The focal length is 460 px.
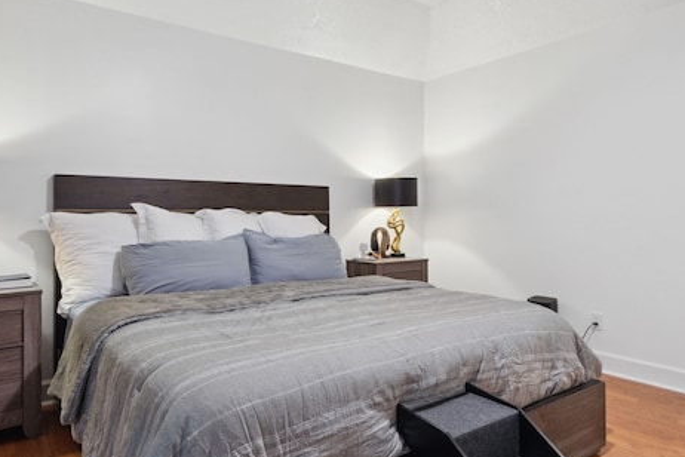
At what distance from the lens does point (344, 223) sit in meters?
3.93

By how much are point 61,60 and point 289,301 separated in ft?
6.56

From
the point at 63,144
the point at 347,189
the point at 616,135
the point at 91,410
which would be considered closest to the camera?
the point at 91,410

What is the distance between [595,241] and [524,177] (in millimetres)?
725

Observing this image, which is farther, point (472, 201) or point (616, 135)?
point (472, 201)

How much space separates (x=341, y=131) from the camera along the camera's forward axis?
3.89 metres

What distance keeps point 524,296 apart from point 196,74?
9.77 feet

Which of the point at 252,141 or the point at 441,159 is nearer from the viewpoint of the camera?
the point at 252,141

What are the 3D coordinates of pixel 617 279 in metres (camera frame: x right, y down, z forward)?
(1.84, 0.34, 3.17)

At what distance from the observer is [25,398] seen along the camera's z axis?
6.95 feet

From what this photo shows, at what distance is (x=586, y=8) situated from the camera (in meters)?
3.24

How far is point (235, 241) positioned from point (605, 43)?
2.82 m

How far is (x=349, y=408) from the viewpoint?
1.26 meters

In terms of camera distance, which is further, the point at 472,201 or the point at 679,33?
the point at 472,201

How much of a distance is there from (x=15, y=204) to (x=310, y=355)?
213cm

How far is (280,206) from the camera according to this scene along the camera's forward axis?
11.3 ft

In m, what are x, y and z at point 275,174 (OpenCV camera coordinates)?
(-0.52, -0.41, 3.48)

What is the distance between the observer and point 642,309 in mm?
3055

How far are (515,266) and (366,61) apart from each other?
2128mm

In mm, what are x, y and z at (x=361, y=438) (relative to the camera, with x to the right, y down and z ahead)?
(49, 581, 1275)

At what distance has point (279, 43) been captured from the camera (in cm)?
346

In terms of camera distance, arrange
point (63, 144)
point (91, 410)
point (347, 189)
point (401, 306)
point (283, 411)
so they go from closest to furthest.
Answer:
point (283, 411) < point (91, 410) < point (401, 306) < point (63, 144) < point (347, 189)

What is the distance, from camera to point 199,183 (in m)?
3.08
